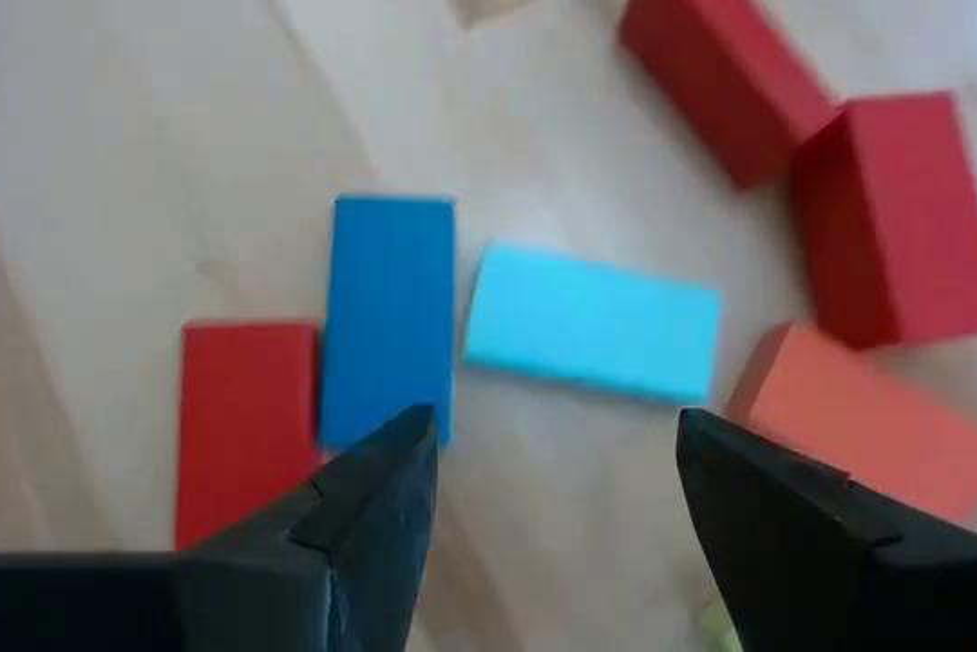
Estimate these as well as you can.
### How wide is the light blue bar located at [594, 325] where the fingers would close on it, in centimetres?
about 3.0 centimetres

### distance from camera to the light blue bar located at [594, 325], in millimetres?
about 141 millimetres

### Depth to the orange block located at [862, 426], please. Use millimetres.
about 142 millimetres

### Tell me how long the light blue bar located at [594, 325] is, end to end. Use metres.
about 0.061 metres

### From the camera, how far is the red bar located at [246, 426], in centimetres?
about 13.1 centimetres

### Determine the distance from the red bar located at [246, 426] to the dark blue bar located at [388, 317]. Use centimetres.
about 4.0 centimetres

